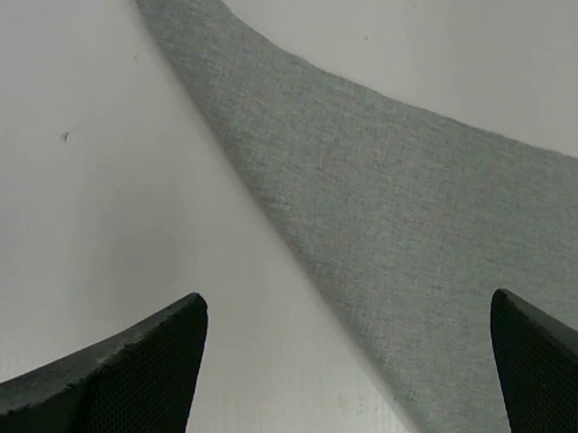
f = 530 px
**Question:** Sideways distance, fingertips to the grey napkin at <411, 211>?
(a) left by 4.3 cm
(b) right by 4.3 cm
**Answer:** (b) right by 4.3 cm

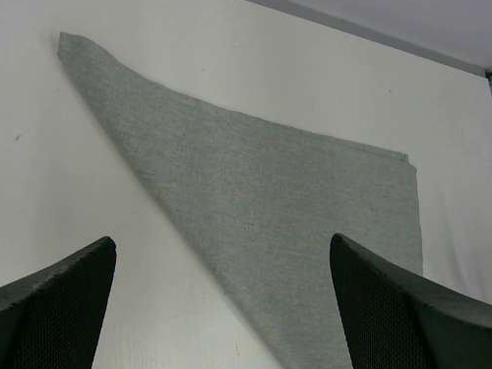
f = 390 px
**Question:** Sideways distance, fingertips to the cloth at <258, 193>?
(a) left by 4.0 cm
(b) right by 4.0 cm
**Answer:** (b) right by 4.0 cm

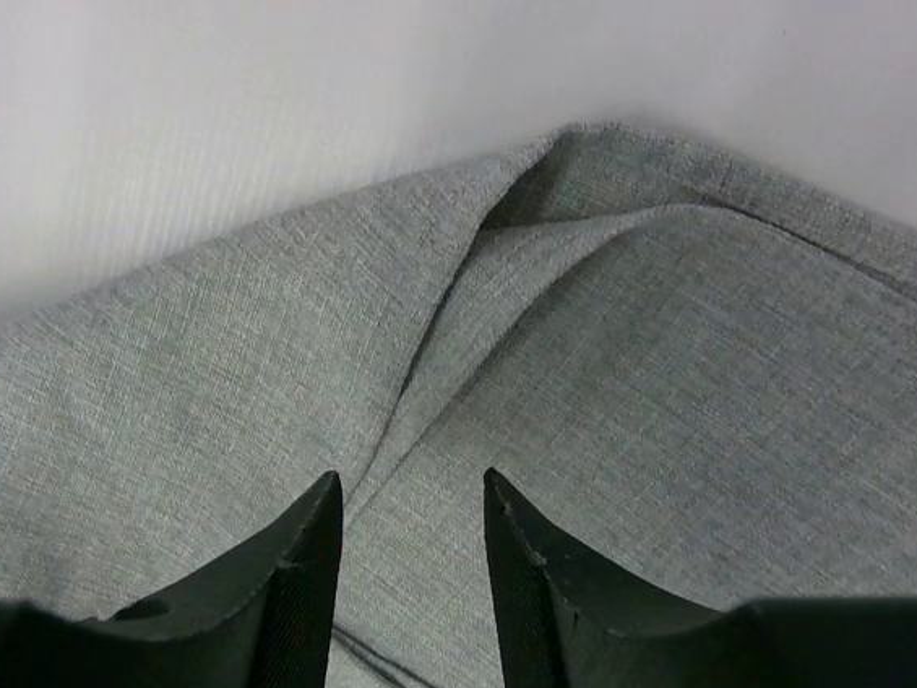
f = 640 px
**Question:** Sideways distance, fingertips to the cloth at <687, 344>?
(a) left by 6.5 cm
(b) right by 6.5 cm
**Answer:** (b) right by 6.5 cm

